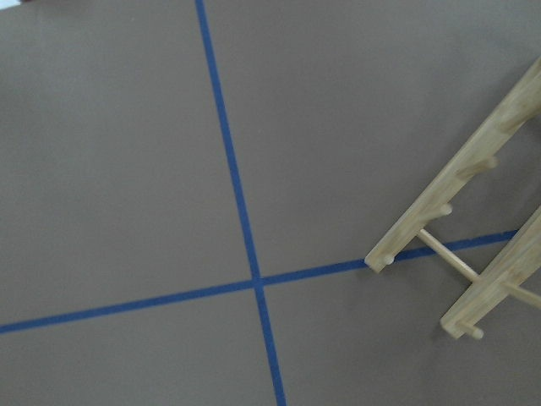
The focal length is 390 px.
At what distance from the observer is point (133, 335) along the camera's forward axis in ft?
1.376

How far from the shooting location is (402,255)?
0.400 metres

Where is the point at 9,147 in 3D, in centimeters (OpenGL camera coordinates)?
(-29.8, 6.6, -44.7)

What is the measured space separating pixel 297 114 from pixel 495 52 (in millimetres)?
212

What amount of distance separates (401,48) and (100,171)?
0.355m

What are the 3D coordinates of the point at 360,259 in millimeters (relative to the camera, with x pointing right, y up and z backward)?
(92, -55, -402)

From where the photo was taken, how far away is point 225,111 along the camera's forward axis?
0.431 meters

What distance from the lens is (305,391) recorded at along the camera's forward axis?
40.1 cm

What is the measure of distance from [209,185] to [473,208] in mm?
277

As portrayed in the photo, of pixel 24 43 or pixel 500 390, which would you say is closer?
pixel 500 390

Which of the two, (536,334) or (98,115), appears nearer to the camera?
(536,334)

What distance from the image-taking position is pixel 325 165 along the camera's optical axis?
0.422 m

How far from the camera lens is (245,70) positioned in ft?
1.440

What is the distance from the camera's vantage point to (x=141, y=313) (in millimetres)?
421

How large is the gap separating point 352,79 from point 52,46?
0.347 metres

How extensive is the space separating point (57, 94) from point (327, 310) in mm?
387

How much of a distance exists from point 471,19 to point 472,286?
0.911 ft

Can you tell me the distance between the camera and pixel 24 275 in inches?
17.13

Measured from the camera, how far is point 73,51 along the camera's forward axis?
453 millimetres

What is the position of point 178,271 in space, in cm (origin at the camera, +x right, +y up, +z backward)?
(-9.9, -7.1, -42.2)
